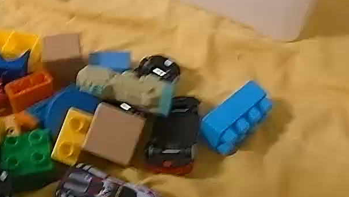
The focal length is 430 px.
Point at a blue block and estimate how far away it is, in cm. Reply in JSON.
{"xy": [236, 119], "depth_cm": 25.2}
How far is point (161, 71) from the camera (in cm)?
28.9
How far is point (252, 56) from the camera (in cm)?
30.8
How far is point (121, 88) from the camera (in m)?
0.26
